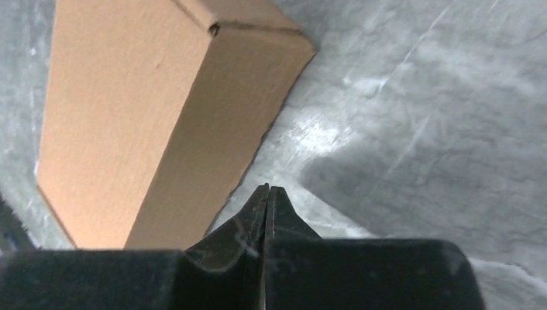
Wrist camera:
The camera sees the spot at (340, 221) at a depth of 153 millimetres.
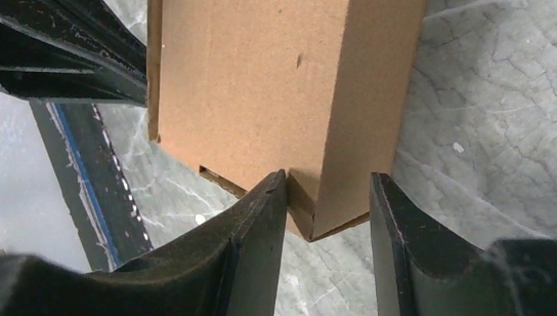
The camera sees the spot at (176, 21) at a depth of 176 millimetres.
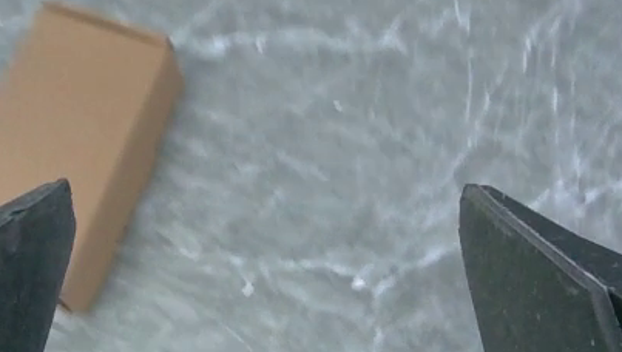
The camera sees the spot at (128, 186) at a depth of 434 millimetres.
